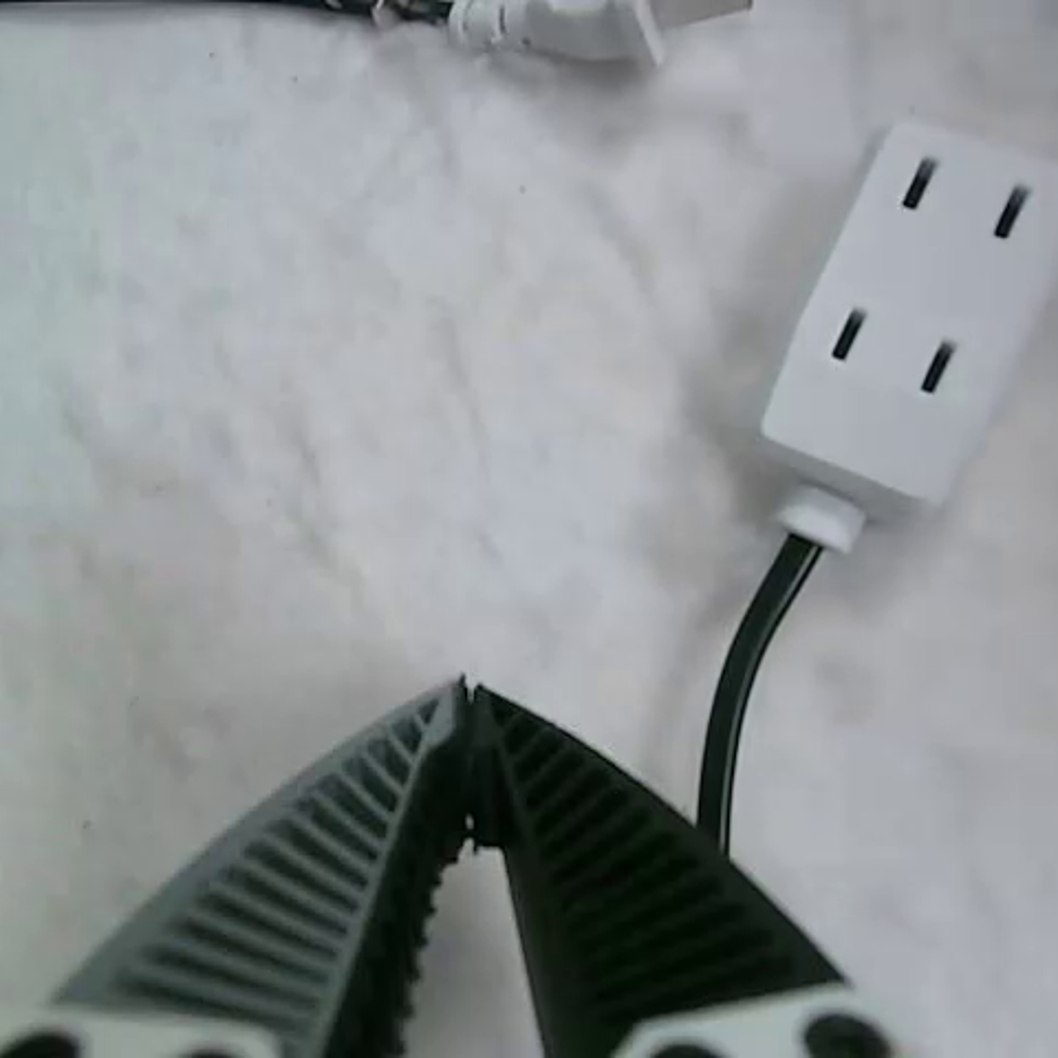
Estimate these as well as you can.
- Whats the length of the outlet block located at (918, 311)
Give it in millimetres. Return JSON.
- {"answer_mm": 45}
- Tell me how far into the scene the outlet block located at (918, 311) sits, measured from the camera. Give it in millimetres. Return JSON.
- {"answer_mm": 121}
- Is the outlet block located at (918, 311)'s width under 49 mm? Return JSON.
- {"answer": true}
